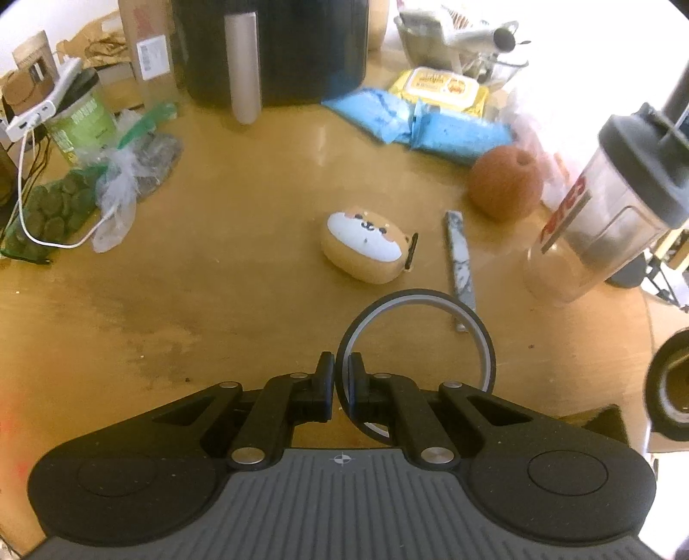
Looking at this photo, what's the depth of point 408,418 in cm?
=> The camera is separated from point 408,418 by 7.7cm.
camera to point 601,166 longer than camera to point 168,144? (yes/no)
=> no
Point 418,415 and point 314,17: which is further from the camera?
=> Of point 418,415 and point 314,17, the camera is farther from point 314,17.
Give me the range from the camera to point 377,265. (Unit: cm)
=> In camera coordinates, point 377,265 has a depth of 22.6cm.
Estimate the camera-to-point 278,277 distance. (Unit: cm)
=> Measured from the camera, point 278,277 is 25.5cm away.
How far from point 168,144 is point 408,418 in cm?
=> Measured point to point, point 408,418 and point 168,144 are 38.8cm apart.
